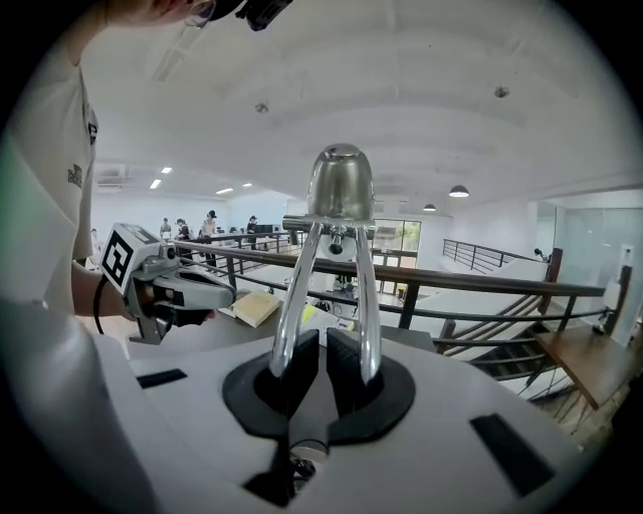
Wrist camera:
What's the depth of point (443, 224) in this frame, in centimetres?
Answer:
About 669.1 cm from the camera.
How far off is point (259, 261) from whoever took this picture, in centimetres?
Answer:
106.5 cm.
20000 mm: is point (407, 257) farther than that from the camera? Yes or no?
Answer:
no
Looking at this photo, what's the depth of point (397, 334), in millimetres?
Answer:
The camera is 642 mm from point (397, 334).
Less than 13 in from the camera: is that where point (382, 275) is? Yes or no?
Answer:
no
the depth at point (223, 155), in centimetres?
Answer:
Somewhere near 259.6 cm.
